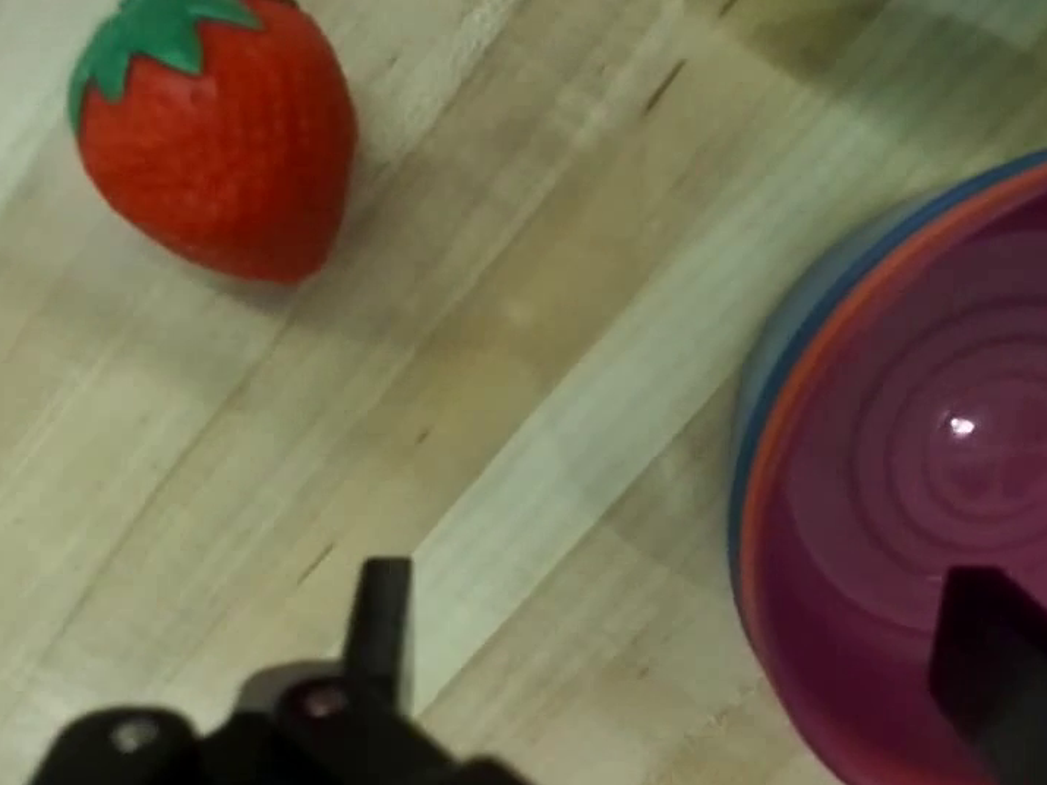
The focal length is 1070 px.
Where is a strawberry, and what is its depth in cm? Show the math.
Location: (227, 147)
Edge pixels: (67, 102), (355, 150)
Span in pixels = sqrt((355 - 67)**2 + (150 - 102)**2) = 292 px
Physical span ~ 4.5 cm
Distance = focal length * physical span / span in pixels = 1070 * 4.5 / 292 = 16.5 cm
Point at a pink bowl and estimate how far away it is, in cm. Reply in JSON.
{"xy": [1012, 388], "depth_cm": 21.4}
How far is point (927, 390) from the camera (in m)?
0.214
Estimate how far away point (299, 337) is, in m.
0.217
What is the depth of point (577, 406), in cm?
22.5
